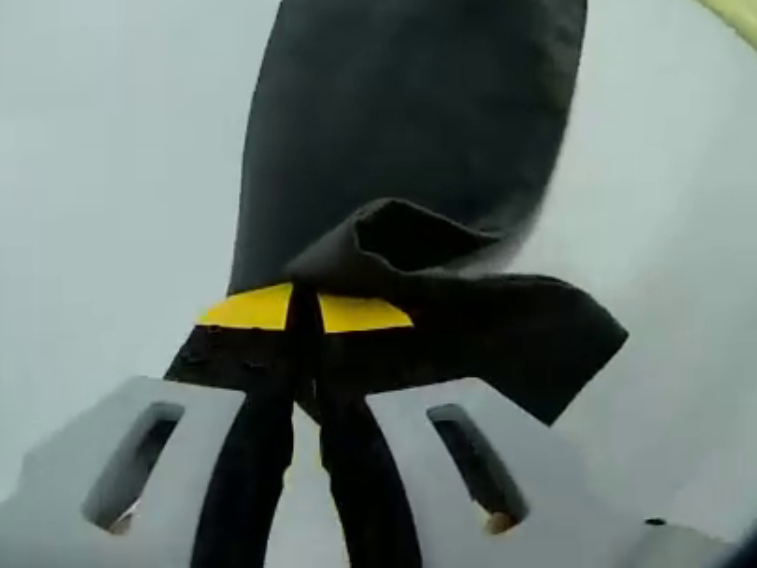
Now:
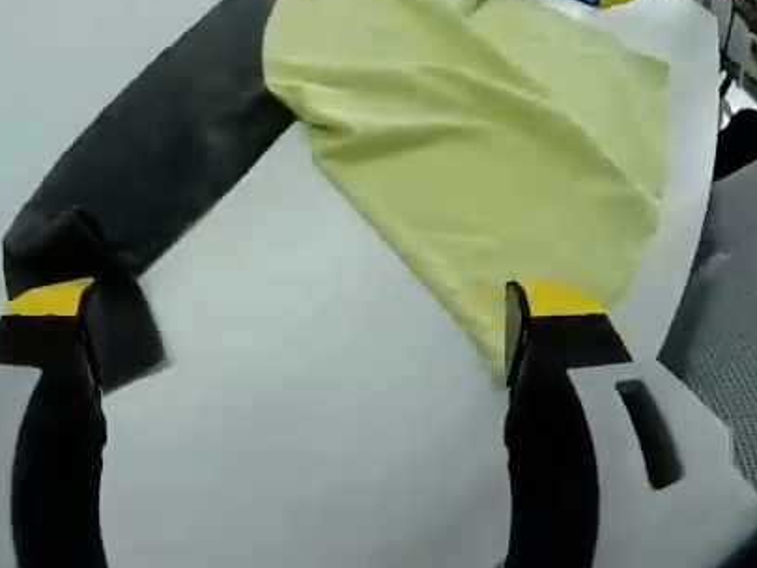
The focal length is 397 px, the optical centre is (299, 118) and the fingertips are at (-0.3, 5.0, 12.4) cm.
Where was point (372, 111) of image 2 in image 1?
out of view
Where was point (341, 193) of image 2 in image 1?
[707, 4]
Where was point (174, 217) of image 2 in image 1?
[541, 116]
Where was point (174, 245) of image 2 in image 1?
[559, 159]
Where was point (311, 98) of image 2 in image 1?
out of view
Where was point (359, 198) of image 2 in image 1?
[728, 7]
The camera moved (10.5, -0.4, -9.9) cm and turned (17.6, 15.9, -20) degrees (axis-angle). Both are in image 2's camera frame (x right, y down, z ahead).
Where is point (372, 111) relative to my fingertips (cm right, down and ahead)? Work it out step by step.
Match in image 1: out of view, so can't triangulate
Depth ~ 26.5 cm
Right of the camera = (x - centre x) * depth / focal length = (372 - 299) * 26.5 / 397 = 4.9 cm
Down from the camera = (y - centre y) * depth / focal length = (111 - 118) * 26.5 / 397 = -0.5 cm
From the fingertips = (right, down, depth) - fingertips = (4.9, -0.5, 26.5) - (-0.3, 5.0, 12.4) = (5.2, -5.5, 14.1) cm
Is that point where the fingertips would close? no
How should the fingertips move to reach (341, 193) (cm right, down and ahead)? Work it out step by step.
Match in image 1: (707, 4)
Lens distortion: too large to triangulate
Depth ~ 22.6 cm
Right of the camera = (x - centre x) * depth / focal length = (341 - 299) * 22.6 / 397 = 2.4 cm
Down from the camera = (y - centre y) * depth / focal length = (193 - 118) * 22.6 / 397 = 4.3 cm
From the fingertips = (right, down, depth) - fingertips = (2.4, 4.3, 22.6) - (-0.3, 5.0, 12.4) = (2.7, -0.7, 10.2) cm
Is that point where the fingertips would close? no
